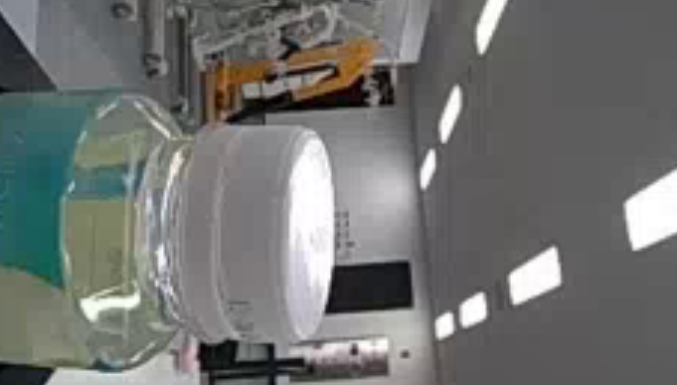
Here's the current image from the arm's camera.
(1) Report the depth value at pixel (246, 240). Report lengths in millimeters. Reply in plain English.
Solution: The depth is 109 mm.
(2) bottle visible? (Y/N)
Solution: Y
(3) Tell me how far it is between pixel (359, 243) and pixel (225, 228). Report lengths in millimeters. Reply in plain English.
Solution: approx 7351 mm
